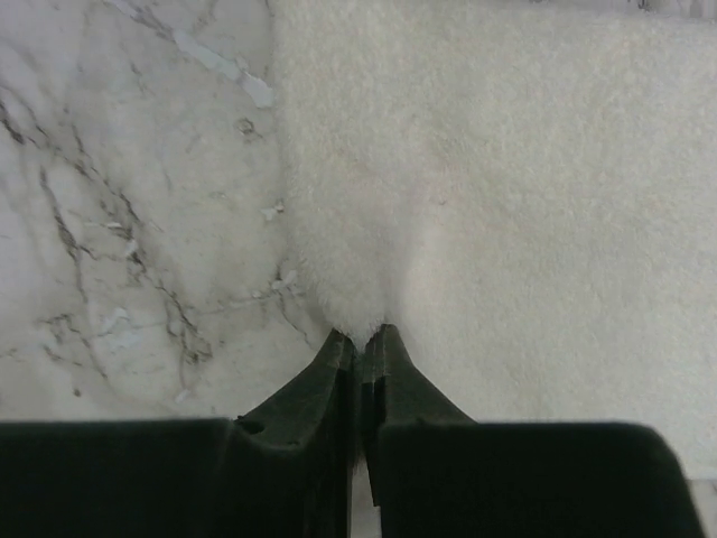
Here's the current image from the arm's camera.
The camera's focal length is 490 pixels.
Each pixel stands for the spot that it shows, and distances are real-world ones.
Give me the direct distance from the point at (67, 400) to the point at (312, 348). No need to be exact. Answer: It comes to 9 cm.
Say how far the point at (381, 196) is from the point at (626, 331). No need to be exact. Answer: 9 cm or so.
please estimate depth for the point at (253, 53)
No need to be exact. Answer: 17 cm.
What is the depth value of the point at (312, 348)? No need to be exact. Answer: 18 cm or so.
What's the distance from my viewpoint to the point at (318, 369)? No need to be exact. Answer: It's about 10 cm away.
